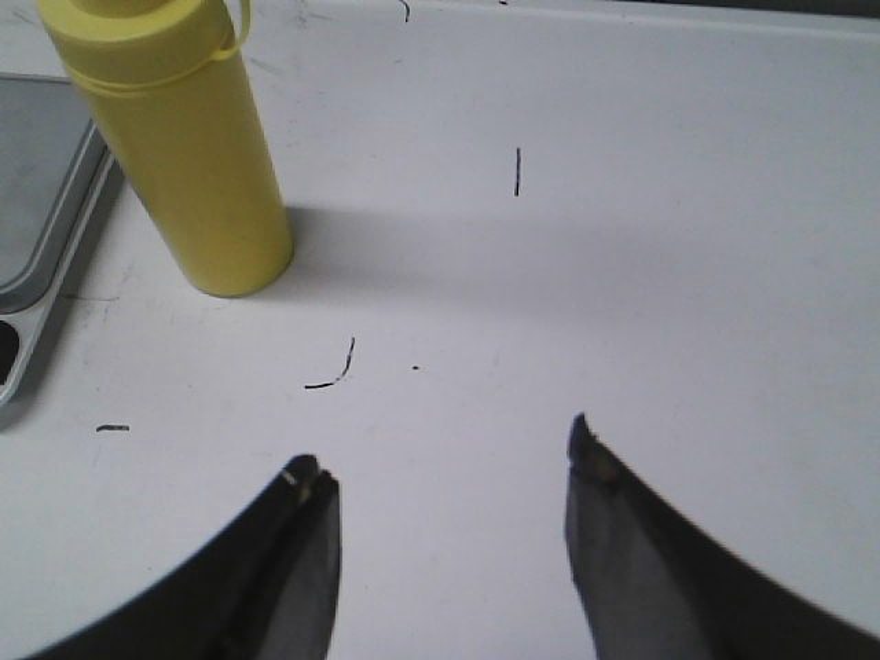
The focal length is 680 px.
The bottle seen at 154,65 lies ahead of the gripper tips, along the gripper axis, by 153 millimeters.
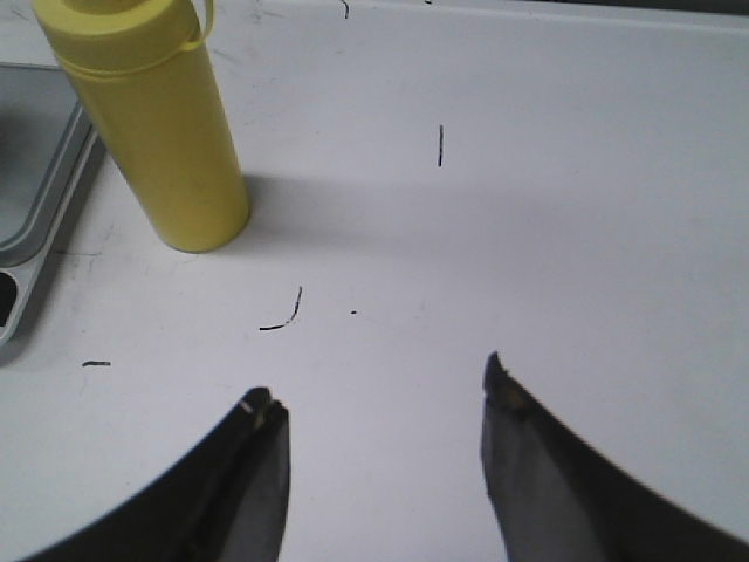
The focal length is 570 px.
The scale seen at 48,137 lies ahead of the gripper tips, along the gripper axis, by 265 millimeters.
